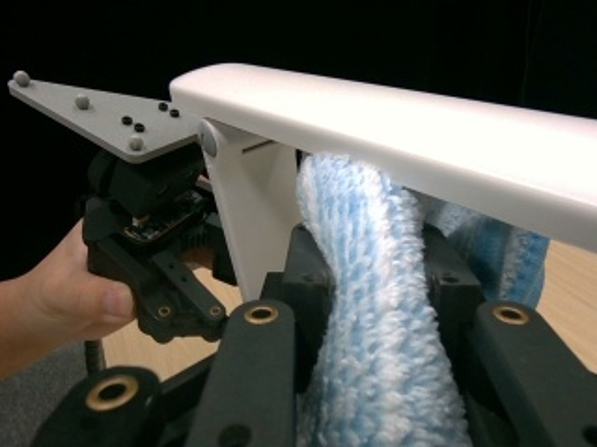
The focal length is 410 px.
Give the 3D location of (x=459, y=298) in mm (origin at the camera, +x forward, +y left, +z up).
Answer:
(73, -30, -14)

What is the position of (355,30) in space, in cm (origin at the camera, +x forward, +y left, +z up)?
(131.9, -18.9, 63.6)

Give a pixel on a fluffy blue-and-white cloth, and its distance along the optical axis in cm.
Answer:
[372, 308], 7.4 cm

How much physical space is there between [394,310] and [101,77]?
1.169 metres

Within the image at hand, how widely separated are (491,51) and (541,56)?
17.7 cm

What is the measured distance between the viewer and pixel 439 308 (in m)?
0.074

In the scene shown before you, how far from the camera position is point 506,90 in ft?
4.902

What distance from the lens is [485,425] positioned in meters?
0.063

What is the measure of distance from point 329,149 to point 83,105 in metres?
0.135

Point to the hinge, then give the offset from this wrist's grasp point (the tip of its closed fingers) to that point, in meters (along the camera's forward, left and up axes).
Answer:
[208, 140], offset (0.036, 0.049, 0.036)

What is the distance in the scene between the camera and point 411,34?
1431 mm

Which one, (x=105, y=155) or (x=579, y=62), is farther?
(x=579, y=62)

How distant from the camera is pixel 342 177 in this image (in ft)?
0.293

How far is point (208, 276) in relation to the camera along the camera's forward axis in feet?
1.818

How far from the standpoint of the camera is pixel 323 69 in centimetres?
134.1

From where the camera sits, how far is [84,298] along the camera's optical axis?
205 mm

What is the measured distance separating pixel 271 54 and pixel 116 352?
1.019m

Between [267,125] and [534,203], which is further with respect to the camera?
[267,125]

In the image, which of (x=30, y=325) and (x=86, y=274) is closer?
(x=86, y=274)
